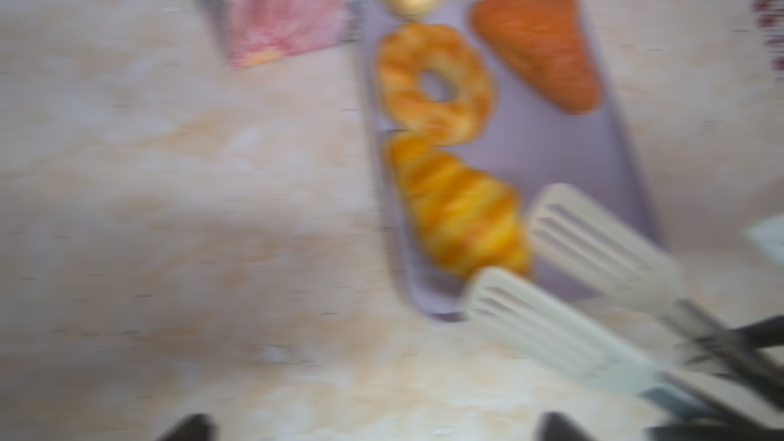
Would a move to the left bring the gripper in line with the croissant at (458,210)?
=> no
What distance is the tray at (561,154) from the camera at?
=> 32.4 cm
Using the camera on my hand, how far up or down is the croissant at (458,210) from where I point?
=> up by 0.4 cm
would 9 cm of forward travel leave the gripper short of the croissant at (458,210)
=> yes
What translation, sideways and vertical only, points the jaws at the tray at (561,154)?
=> right by 18.4 cm; up by 1.3 cm
